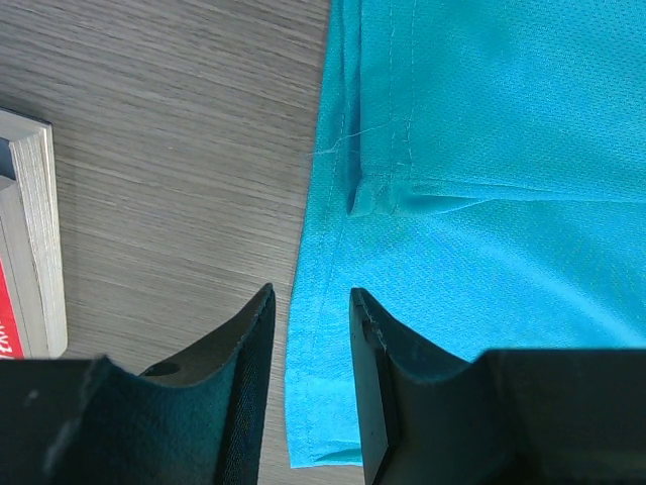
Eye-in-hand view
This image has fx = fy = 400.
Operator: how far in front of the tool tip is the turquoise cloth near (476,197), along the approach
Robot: ~0.040 metres
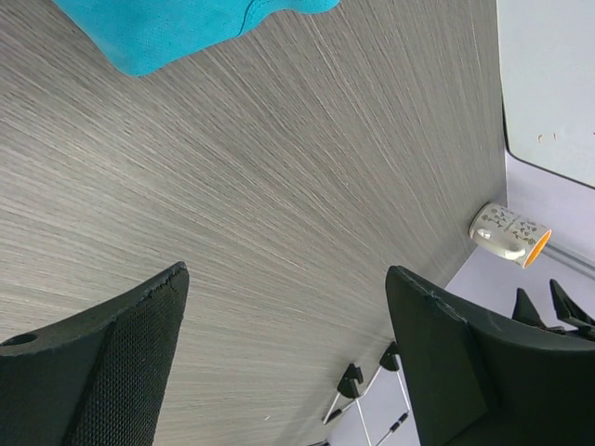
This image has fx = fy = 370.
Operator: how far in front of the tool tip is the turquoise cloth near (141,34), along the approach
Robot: ~0.108 metres
